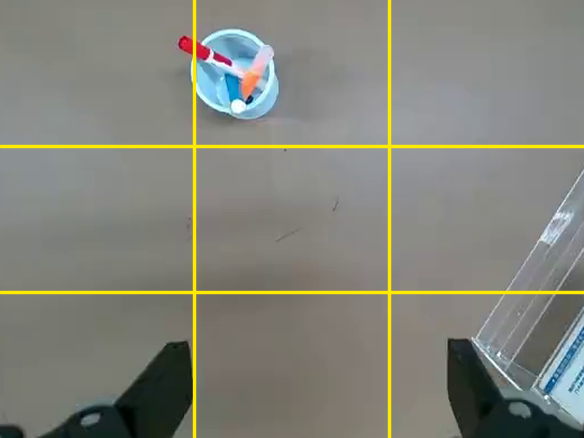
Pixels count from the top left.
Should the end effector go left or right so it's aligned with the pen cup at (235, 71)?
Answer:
Left.
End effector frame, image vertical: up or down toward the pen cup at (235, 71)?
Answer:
Up.
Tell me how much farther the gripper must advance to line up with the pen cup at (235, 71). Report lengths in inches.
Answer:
14.0 inches.
